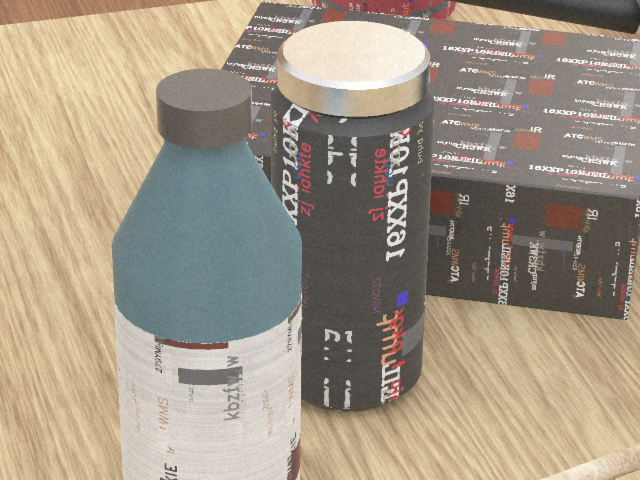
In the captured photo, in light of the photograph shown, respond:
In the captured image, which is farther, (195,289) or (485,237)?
(485,237)

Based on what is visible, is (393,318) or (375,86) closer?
(375,86)

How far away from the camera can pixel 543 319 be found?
83.2cm

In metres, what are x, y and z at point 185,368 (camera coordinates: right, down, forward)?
(-0.043, 0.041, 0.621)

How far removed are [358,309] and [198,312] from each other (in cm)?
14.1

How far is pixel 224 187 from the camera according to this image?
1.983 ft

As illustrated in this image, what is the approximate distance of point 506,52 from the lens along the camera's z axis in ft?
3.02

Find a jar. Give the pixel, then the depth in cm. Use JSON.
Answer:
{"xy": [356, 204], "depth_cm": 71.6}

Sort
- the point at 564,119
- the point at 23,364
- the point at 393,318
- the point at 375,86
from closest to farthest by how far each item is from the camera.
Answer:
the point at 375,86 → the point at 393,318 → the point at 23,364 → the point at 564,119

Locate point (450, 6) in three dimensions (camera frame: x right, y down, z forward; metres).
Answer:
(0.073, -0.131, 1.086)

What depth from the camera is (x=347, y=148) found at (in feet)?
2.31

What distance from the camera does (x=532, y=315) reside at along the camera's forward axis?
32.85 inches

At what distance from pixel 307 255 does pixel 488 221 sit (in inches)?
4.63

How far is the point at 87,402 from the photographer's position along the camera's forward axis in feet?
2.54

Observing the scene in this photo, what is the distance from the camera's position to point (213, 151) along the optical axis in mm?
601

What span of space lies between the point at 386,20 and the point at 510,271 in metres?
0.18

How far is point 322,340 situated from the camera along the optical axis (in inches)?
29.50

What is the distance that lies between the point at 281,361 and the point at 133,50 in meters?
0.46
